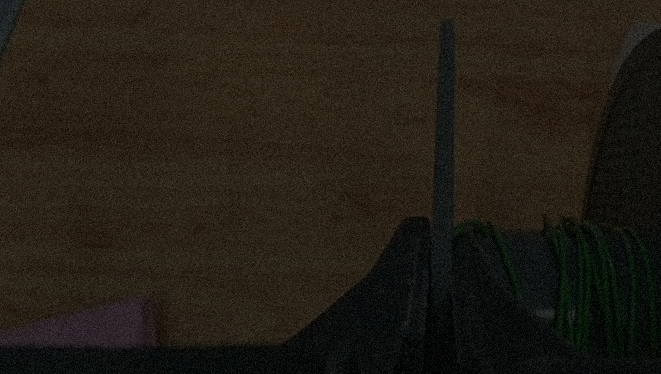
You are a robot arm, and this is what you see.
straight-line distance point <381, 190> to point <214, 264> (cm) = 12.6
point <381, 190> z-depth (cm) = 49.4
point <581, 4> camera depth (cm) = 54.8
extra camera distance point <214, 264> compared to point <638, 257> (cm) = 32.2
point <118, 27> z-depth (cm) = 57.4
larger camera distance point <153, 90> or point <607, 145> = point <153, 90>
